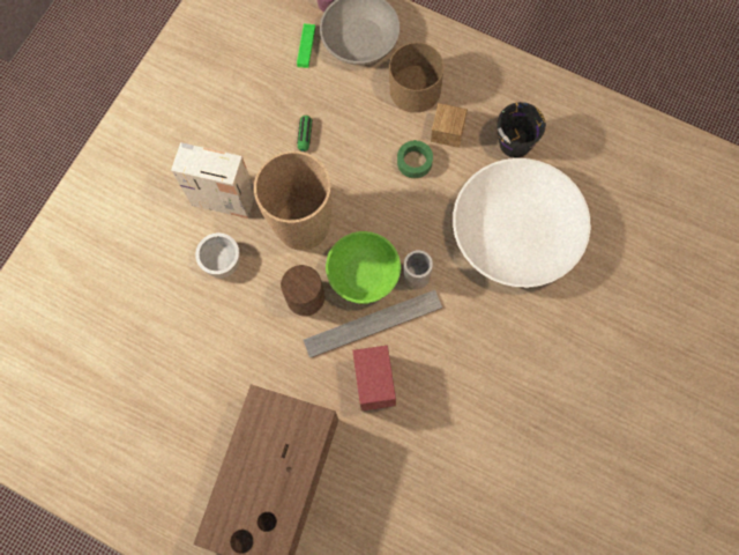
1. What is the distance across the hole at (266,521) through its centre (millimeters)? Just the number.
23
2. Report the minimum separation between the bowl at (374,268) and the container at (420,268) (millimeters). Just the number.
4
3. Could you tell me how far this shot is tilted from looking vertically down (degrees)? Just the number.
17
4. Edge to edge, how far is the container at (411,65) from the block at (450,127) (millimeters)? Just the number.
15
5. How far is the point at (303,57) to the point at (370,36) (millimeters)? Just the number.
102
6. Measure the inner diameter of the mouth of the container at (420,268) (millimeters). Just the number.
30
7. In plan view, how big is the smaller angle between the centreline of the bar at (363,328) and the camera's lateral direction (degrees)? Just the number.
21
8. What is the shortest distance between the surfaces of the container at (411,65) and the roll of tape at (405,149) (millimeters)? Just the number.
51
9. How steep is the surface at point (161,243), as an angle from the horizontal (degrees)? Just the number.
0
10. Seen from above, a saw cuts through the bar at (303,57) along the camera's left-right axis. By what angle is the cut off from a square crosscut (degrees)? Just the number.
12
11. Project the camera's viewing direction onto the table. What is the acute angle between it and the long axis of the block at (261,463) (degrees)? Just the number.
22
